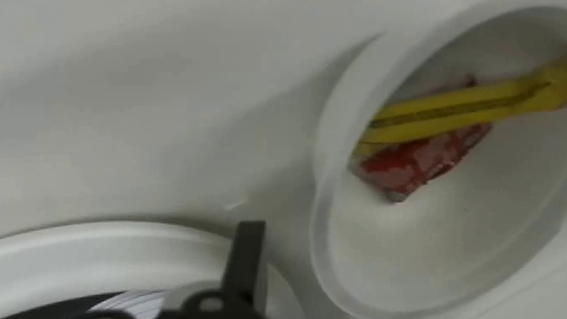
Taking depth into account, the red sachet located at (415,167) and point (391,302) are 6 cm apart.
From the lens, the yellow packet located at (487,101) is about 23 cm away.
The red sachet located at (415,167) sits 26 cm from the camera.
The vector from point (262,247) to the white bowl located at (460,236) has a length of 16 cm.
